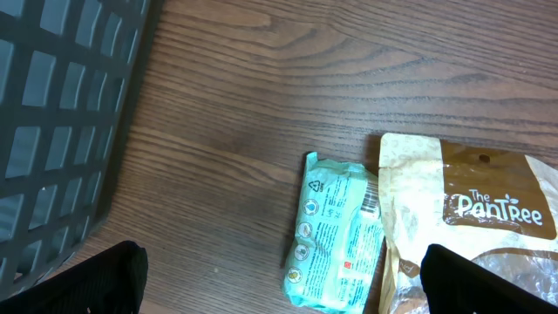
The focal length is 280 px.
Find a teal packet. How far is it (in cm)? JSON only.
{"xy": [334, 254], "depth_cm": 22.6}
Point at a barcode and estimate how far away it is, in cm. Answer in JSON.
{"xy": [370, 208], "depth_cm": 22.7}
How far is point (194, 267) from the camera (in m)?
0.26
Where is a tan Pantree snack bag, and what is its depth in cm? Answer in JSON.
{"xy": [469, 196], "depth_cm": 19.3}
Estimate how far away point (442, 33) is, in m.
0.23
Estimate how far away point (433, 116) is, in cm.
23.8
